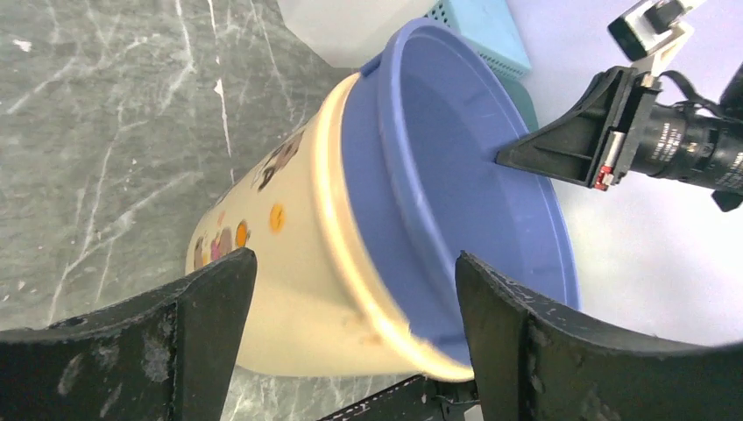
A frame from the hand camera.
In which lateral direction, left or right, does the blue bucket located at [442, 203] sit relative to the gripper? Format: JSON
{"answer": "right"}
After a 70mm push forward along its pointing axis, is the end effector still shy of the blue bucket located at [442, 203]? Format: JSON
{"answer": true}
